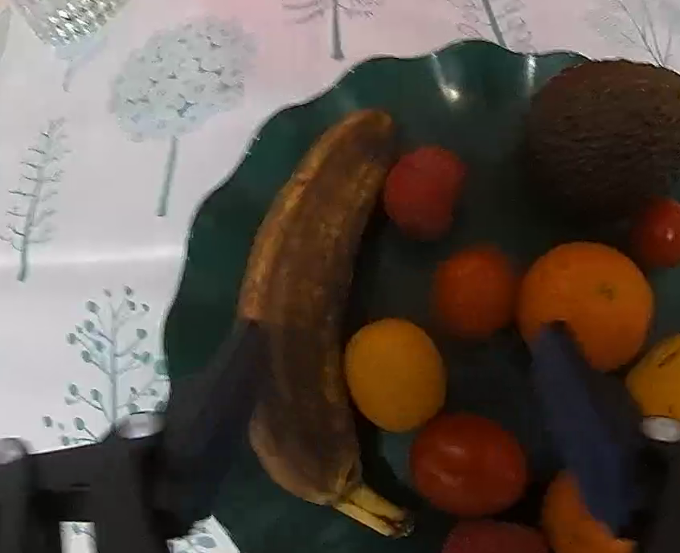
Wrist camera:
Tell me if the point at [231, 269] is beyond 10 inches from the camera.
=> no
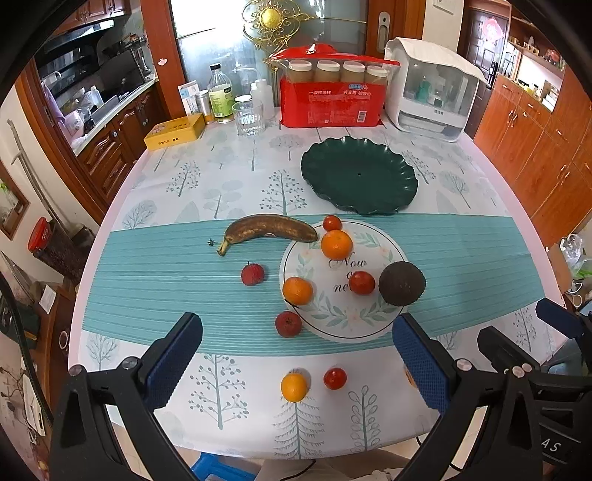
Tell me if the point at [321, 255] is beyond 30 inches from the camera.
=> no
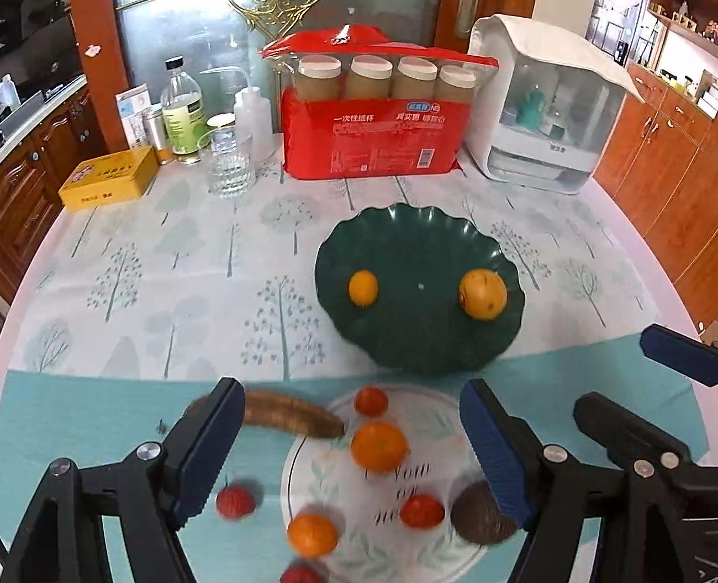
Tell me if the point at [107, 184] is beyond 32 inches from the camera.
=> no
